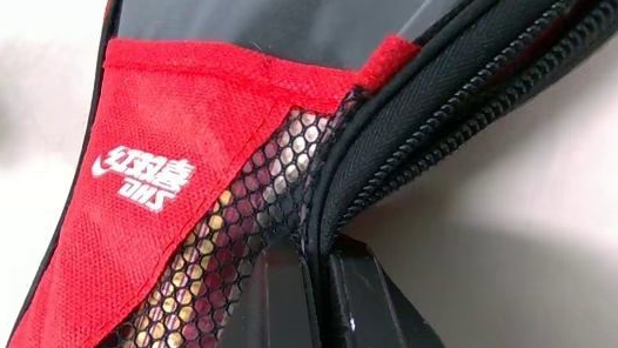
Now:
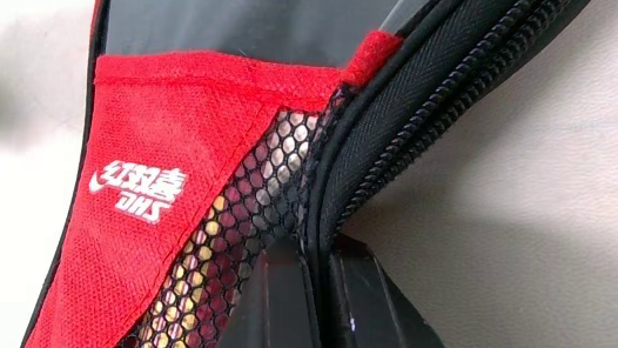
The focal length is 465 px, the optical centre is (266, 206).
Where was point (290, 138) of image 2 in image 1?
[301, 138]
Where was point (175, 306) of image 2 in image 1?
[173, 297]
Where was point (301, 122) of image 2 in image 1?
[312, 123]
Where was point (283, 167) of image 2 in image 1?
[292, 166]
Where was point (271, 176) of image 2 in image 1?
[279, 175]
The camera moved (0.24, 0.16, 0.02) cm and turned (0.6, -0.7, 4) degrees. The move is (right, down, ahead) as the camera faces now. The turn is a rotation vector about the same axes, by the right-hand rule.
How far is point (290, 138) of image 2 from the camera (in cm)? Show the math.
Same point in image 1: (301, 138)
Lens distortion: small
With the camera's turn undone = (301, 138) rotated by (-0.6, 0.7, -4) degrees = (302, 140)
Disparity in x = 302 − 290 = 12 px
Pixels from centre = 302 − 266 = 36 px
Depth = (focal length × move right − pixels from centre × move ahead) ÷ disparity = (465 × 0.24 − 36 × 0.02) ÷ 12 = (111.6 − 0.72) ÷ 12 = 110.88 ÷ 12 = 9.2 cm
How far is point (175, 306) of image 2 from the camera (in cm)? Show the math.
Same point in image 1: (173, 297)
Lens distortion: small
With the camera's turn undone = (173, 297) rotated by (-0.6, 0.7, -4) degrees = (185, 308)
Disparity in x = 185 − 175 = 10 px
Pixels from centre = 185 − 266 = -81 px
Depth = (focal length × move right − pixels from centre × move ahead) ÷ disparity = (465 × 0.24 − (-81) × 0.02) ÷ 10 = (111.6 − (-1.62)) ÷ 10 = 113.22 ÷ 10 = 11.3 cm
